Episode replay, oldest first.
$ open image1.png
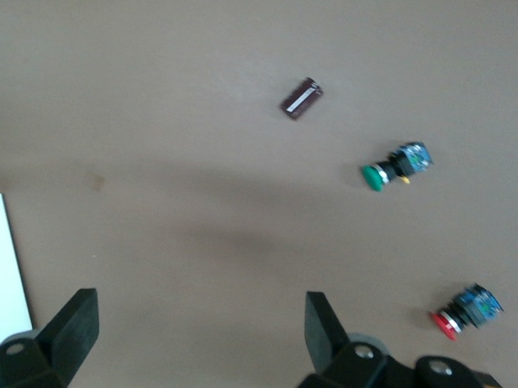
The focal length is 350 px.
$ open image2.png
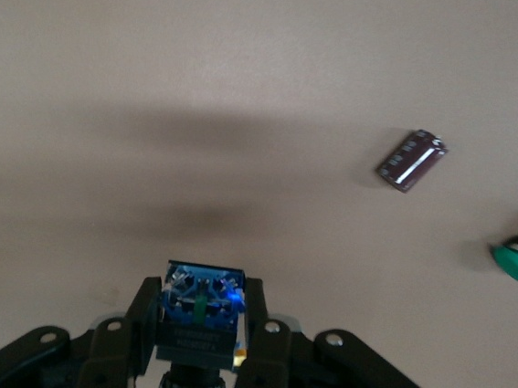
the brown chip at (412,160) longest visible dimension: 5.3 cm.
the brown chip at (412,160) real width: 3.3 cm.
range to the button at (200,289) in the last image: 15.0 cm.
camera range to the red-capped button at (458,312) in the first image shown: 47.2 cm.
